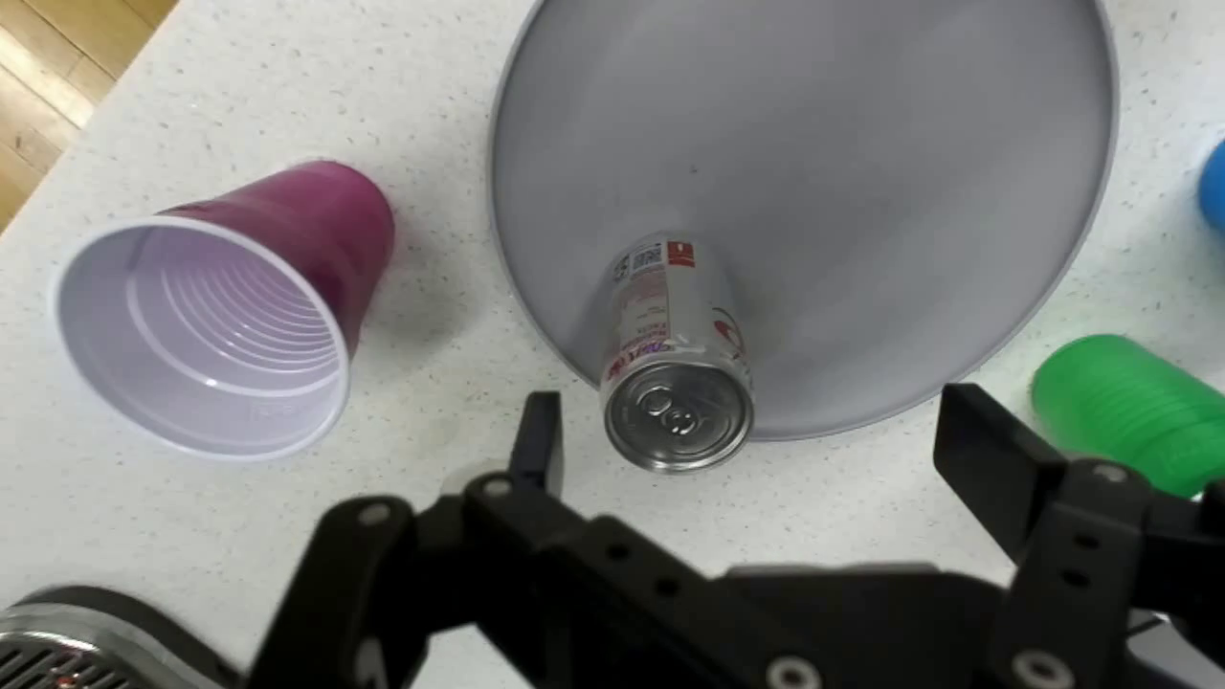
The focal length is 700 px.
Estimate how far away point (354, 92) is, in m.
0.298
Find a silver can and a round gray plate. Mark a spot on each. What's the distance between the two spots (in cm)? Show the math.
Silver can: at (676, 330), depth ≈ 24.9 cm
Round gray plate: at (861, 191), depth ≈ 31.4 cm
Offset in the image plane ≈ 10.9 cm
Depth offset = 31.4 - 24.9 = 6.5 cm
Distance = √(offset in the image plane² + depth offset²) = √(10.9² + 6.5²) = 12.7 cm
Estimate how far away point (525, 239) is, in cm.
32.1
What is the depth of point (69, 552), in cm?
44.1
